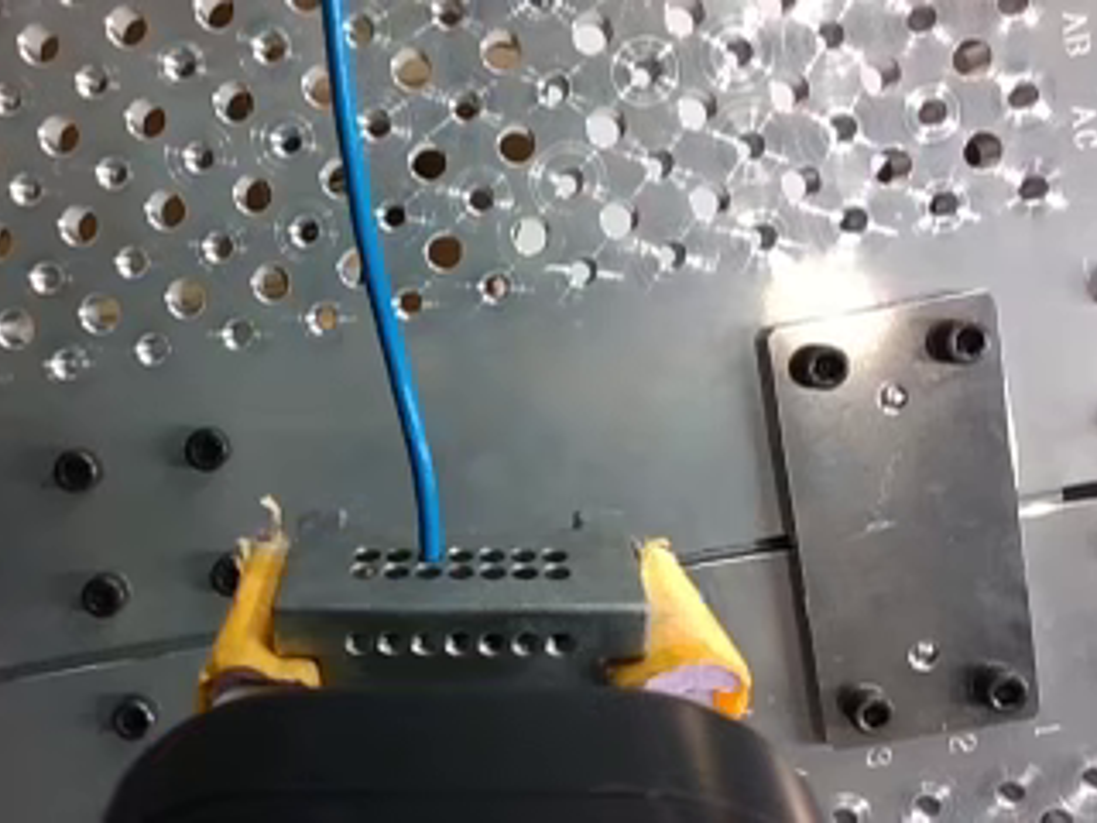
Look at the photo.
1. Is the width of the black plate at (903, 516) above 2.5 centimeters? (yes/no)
Yes
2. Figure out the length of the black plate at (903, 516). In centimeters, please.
10.0 centimeters
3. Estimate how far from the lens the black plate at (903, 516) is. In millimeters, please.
234 millimeters
